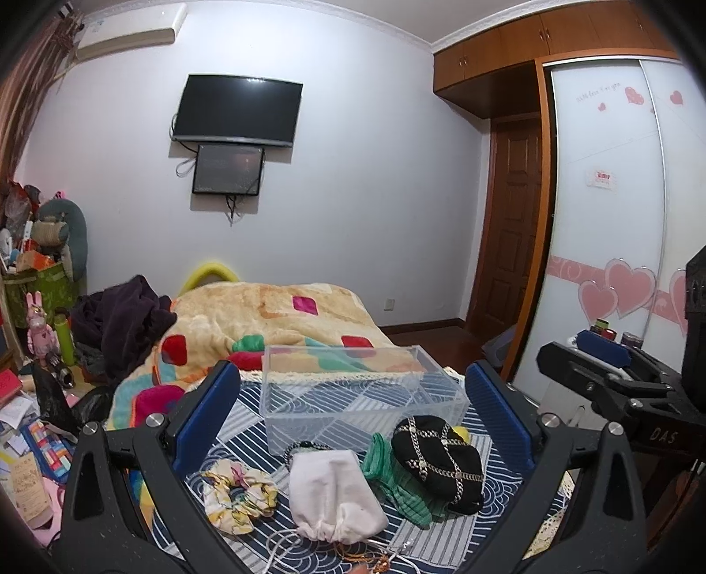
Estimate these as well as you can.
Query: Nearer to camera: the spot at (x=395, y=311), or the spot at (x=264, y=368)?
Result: Going with the spot at (x=264, y=368).
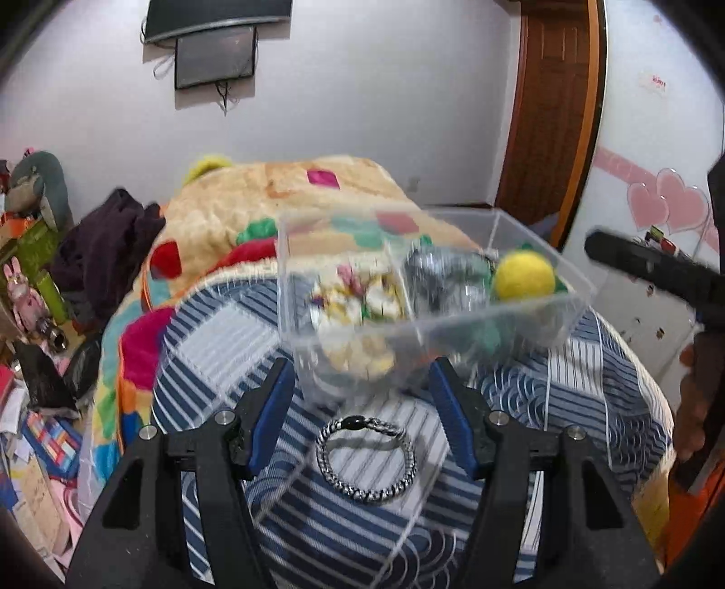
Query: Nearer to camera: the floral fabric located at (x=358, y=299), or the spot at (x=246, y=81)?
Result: Going with the floral fabric located at (x=358, y=299).
